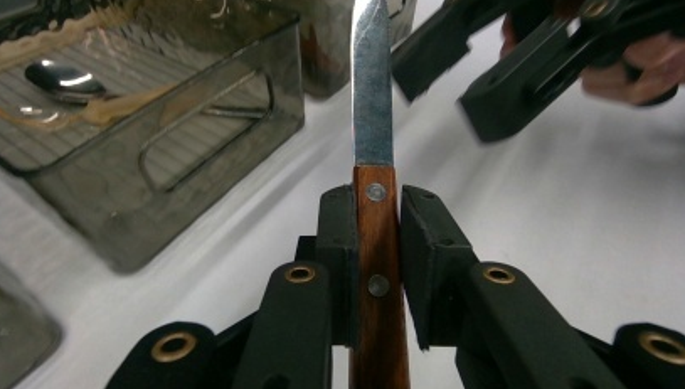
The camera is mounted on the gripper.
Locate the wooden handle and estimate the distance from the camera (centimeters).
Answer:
377,270, 9.0 cm
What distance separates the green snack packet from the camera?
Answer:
Green snack packet not found
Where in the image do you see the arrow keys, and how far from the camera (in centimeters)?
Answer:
Arrow keys not found
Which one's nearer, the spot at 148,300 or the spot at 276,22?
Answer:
The spot at 148,300
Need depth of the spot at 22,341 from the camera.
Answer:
14.5 cm
